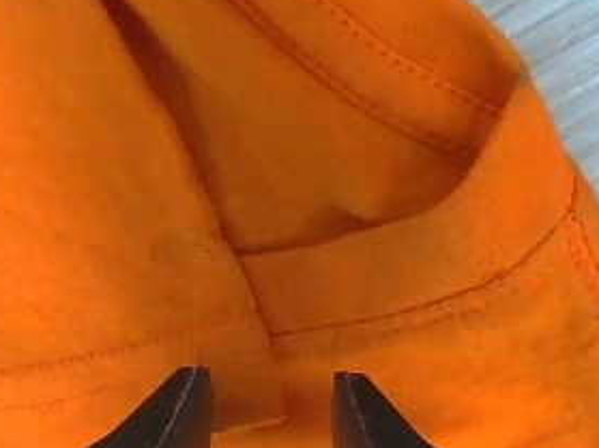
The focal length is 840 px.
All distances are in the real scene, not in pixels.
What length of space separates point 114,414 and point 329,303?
0.049m

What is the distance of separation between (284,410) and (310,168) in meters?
0.048

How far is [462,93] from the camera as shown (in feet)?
0.451

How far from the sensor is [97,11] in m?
0.141

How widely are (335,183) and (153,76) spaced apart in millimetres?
36

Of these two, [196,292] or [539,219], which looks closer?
[539,219]

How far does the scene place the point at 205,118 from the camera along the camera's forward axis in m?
0.146

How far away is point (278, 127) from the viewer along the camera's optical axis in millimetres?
143

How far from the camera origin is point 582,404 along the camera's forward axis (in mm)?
149

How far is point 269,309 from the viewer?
15.5 centimetres

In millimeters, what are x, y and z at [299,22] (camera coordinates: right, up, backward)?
(0, 32, -139)

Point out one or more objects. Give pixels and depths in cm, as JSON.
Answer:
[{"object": "collar", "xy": [368, 213], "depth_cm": 14.4}]

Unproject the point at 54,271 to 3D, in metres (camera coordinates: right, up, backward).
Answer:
(-0.046, -0.009, -0.156)

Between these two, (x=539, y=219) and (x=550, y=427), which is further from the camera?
(x=550, y=427)

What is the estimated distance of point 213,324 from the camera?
0.155 metres

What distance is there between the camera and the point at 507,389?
0.153 meters

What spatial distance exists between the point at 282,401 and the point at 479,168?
5.9cm
